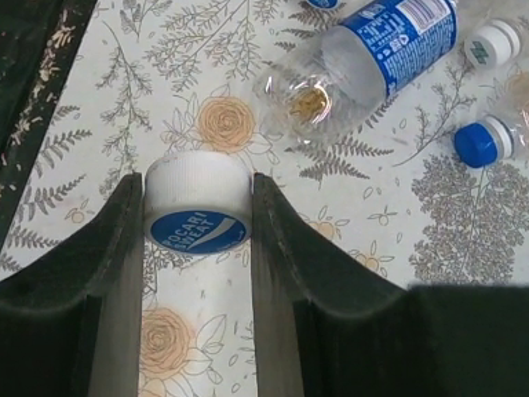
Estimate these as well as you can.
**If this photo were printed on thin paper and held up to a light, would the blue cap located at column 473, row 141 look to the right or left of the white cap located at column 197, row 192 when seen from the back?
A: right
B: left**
B

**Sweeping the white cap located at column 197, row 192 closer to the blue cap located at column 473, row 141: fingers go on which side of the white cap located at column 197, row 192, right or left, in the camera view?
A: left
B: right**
A

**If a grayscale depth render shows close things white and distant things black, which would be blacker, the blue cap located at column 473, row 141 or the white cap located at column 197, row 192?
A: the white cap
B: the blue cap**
B

